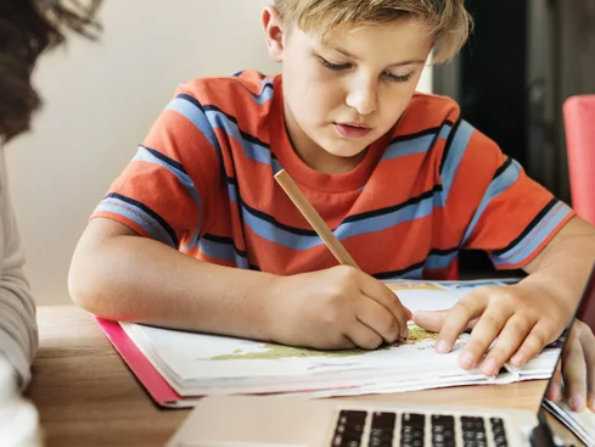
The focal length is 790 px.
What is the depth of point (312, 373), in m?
0.578
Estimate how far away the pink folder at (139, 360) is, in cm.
57.9
